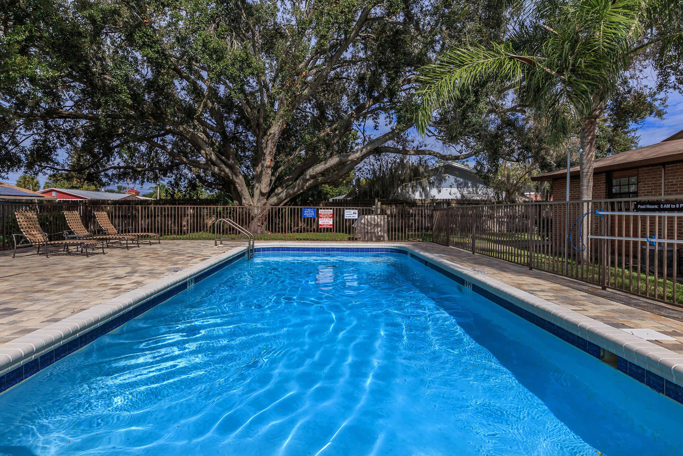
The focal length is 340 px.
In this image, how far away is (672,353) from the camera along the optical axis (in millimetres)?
2623

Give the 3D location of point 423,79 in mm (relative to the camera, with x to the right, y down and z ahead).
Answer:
(1839, -3341, 7723)

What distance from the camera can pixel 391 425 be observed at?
2729 mm

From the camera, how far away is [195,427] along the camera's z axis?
2.65 m

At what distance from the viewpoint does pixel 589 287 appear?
5266 mm

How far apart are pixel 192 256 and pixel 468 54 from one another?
26.4 feet

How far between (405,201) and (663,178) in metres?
12.4

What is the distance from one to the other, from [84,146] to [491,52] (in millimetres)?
18572

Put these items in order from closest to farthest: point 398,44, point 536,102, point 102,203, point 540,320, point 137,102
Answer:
point 540,320 → point 536,102 → point 137,102 → point 398,44 → point 102,203

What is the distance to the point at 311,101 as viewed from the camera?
18797 millimetres

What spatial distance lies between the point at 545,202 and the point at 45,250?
36.8ft

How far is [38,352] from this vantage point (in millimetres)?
2889

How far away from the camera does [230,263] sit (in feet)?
30.4

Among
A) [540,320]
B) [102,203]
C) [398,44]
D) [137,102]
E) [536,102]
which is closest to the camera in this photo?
[540,320]

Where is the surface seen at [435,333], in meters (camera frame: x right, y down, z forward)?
(1.29, 1.44, 4.68)

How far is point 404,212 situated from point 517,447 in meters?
13.4

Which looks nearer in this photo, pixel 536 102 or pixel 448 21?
pixel 536 102

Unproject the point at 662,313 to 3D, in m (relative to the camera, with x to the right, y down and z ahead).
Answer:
(3.60, 0.96, 3.84)

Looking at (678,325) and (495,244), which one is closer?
(678,325)

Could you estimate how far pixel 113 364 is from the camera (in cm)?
352

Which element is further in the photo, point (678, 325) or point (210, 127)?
point (210, 127)

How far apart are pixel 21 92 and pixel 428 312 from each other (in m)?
14.7

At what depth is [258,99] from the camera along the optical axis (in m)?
16.2
